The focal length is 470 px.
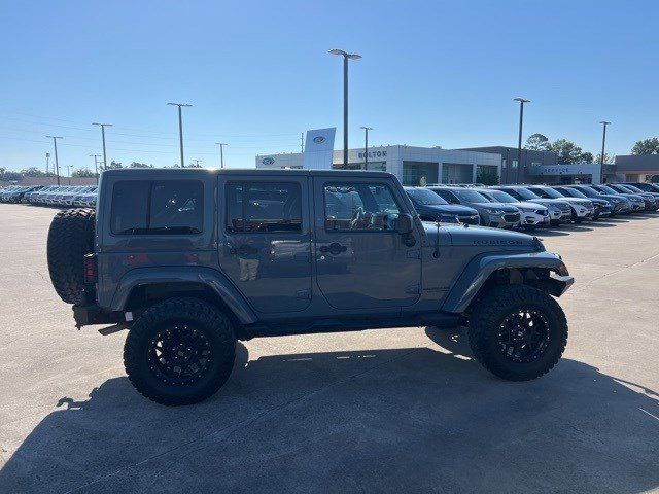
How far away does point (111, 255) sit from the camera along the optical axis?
12.5 ft

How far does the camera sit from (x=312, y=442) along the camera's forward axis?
11.1 ft

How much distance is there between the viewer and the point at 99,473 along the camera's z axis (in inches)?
119

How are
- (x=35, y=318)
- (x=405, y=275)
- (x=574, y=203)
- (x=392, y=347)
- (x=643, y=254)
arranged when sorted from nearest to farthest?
1. (x=405, y=275)
2. (x=392, y=347)
3. (x=35, y=318)
4. (x=643, y=254)
5. (x=574, y=203)

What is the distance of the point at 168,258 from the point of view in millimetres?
3908

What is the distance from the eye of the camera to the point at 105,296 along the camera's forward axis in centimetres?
385

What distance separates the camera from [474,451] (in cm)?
325

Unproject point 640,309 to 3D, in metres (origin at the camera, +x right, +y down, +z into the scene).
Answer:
(4.39, 0.88, 6.67)

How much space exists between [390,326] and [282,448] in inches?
62.3

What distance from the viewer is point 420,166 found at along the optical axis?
57.2 metres

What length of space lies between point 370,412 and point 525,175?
73.1 metres

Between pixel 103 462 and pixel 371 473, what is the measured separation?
177cm

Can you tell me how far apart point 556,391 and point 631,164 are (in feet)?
252

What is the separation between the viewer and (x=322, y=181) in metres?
4.23

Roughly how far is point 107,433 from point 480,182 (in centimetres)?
6305

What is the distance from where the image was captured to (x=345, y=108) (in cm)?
2102

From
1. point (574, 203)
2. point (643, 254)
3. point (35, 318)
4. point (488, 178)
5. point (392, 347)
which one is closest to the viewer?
point (392, 347)

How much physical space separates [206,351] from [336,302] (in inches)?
46.9

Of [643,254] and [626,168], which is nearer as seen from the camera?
[643,254]

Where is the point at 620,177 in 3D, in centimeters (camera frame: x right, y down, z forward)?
(4196, -1003, 6831)

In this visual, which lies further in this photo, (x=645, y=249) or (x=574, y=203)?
(x=574, y=203)

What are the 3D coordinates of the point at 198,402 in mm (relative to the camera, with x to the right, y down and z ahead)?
(-1103, 1311, 3979)

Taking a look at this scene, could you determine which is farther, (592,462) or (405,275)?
(405,275)
